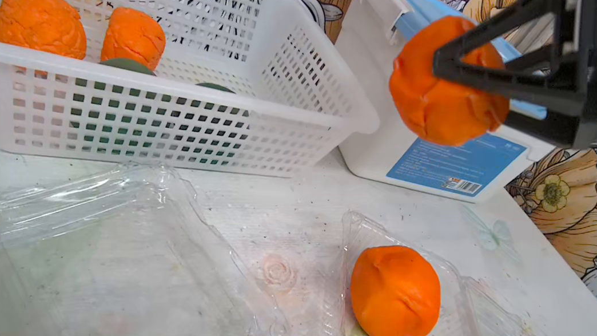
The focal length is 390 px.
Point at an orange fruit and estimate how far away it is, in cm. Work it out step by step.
Position in the image: (394, 280)
Edge pixels: (351, 296), (440, 296)
Span in pixels = 440 - 351 = 89 px
Real span ≈ 7.2 cm
Distance = focal length · real span / span in pixels = 390 · 7.2 / 89 = 31.6 cm
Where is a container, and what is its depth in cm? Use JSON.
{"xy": [390, 12], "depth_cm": 41.5}
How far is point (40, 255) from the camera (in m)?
0.25
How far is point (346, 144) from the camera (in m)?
0.50
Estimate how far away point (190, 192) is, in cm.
34.3
